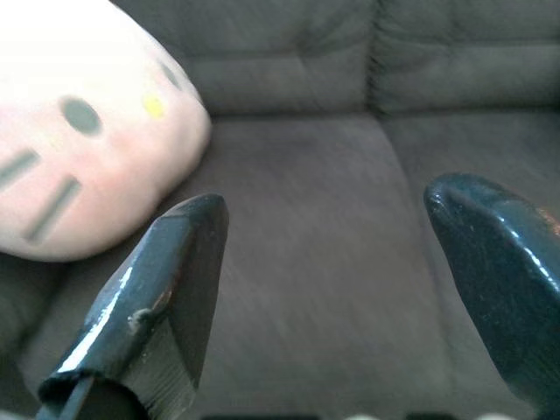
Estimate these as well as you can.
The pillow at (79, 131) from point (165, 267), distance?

0.376 m

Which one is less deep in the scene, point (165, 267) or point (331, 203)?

point (165, 267)

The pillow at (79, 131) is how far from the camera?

0.372 m

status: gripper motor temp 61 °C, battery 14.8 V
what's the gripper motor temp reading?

The gripper motor temp is 61 °C.

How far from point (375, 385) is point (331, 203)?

0.233 m

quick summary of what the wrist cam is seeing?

An open gripper with two dark, glossy fingers is in front of a dark grey couch, with a white, face-patterned plush cushion on the left.

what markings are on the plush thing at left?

Grey eyes, whisker lines and a yellow nose

